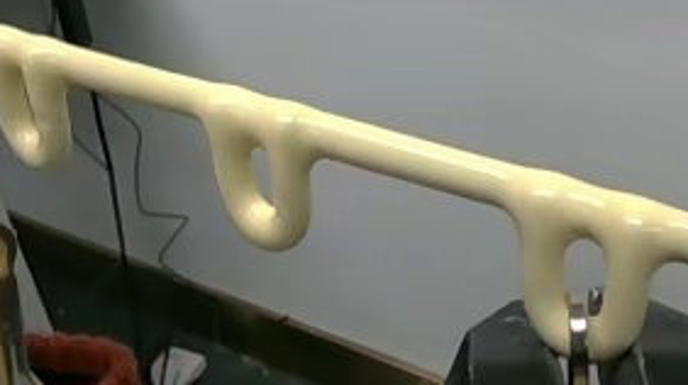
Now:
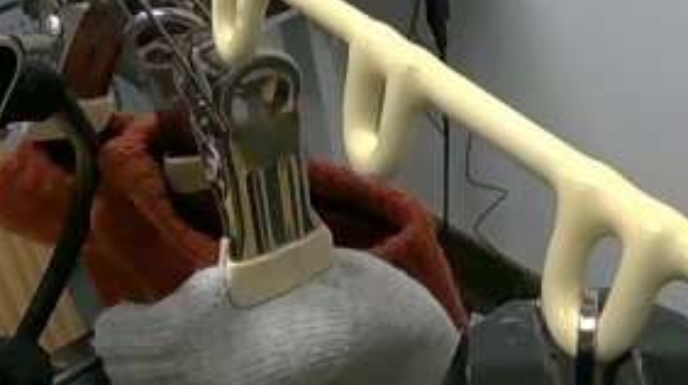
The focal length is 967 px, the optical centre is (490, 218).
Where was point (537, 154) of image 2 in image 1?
moved
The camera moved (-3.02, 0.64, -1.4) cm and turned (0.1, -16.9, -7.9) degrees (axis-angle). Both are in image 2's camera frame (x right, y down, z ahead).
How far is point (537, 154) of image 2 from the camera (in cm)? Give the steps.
Match in image 1: it moved, so can't triangulate
Estimated depth ≈ 8.9 cm
